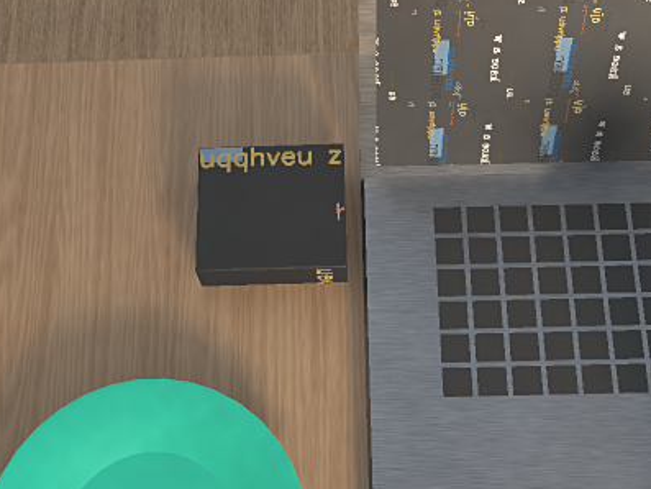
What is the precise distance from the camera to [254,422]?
58.0cm

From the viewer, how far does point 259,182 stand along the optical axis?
621 mm

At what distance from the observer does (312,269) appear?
60.5 centimetres

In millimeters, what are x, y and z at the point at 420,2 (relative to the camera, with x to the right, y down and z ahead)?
(47, -121, 536)

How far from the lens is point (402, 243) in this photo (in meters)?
0.62

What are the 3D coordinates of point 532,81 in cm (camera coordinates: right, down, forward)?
(11.1, -8.8, 57.7)

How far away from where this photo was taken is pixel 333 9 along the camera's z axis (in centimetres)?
160.0

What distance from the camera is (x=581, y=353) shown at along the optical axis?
23.34 inches

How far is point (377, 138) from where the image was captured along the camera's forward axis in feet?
2.00

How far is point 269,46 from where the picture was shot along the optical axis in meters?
1.58

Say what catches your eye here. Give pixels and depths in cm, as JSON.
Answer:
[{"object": "box", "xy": [271, 215], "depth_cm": 61.3}, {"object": "laptop", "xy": [617, 207], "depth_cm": 62.3}]
